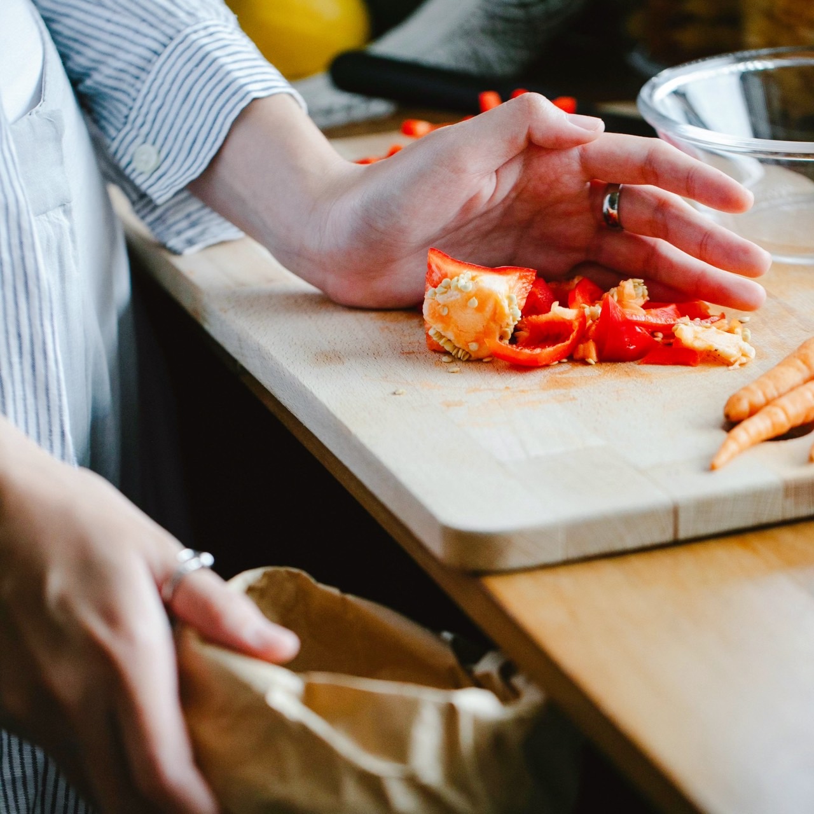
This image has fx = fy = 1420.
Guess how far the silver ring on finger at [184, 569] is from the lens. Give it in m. Looks like 0.454 meters.
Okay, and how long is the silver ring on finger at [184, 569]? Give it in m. 0.020 meters, roughly.
